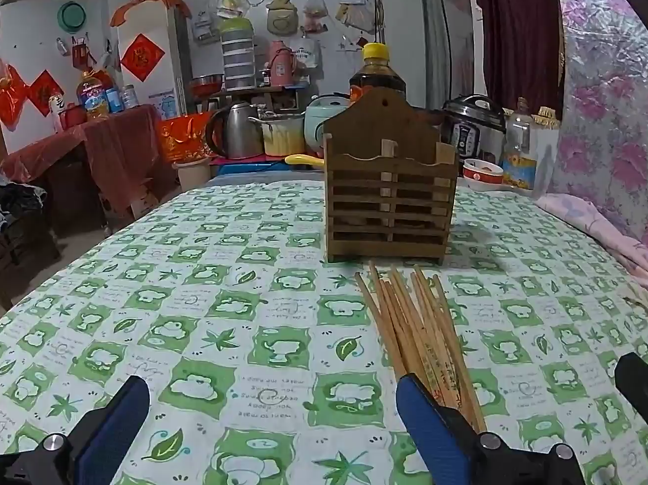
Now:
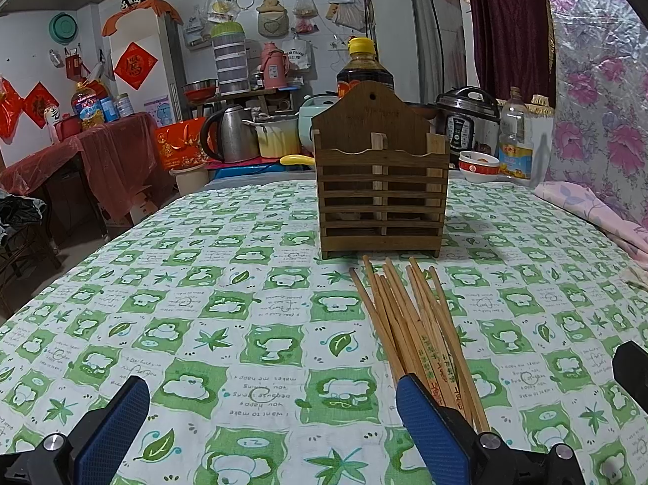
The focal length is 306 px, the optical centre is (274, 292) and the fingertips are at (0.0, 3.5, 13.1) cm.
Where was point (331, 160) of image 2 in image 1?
[342, 165]
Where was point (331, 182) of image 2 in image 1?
[340, 186]
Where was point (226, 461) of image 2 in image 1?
[236, 462]
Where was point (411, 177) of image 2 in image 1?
[419, 185]
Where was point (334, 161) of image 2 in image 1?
[344, 166]
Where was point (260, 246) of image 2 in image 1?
[266, 247]
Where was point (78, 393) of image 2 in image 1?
[83, 390]
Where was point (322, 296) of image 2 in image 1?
[329, 300]
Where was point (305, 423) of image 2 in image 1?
[313, 426]
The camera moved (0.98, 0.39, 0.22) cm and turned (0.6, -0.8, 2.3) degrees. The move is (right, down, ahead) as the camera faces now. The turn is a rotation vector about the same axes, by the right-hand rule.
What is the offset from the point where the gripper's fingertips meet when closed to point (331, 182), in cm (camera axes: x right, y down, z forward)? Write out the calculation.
Same point in image 1: (340, 186)
Lens distortion: small
Corrected for the turn = (340, 186) rotated by (-0.6, 0.8, -2.3) degrees = (340, 187)
Disparity in x = 340 - 331 = 9 px, too small to triangulate
Estimated depth ≈ 28.8 cm
Right of the camera ≈ 5.6 cm
Down from the camera ≈ -11.0 cm
From the fingertips = (right, down, depth) - fingertips = (5.6, -11.0, 28.8) - (0.0, 3.5, 13.1) = (5.6, -14.5, 15.7) cm
Is that point where the fingertips would close? no
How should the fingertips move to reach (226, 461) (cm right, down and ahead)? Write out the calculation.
Same point in image 1: (236, 462)
Lens distortion: large, but it mostly cancels out here
Corrected for the turn = (236, 462) rotated by (-0.6, 0.8, -2.3) degrees = (247, 467)
Disparity in x = 247 - 226 = 21 px
Pixels from centre = 247 - 274 = -27 px
Depth = (focal length * move right - pixels from centre * move ahead) / disparity = (306 * 0.98 - (-27) * 0.22) / 21 = (299.88 - (-5.94)) / 21 = 305.82 / 21 = 14.6 cm
Right of the camera ≈ -2.6 cm
Down from the camera ≈ 9.2 cm
From the fingertips = (right, down, depth) - fingertips = (-2.6, 9.2, 14.6) - (0.0, 3.5, 13.1) = (-2.6, 5.7, 1.5) cm
Is that point where the fingertips would close? no
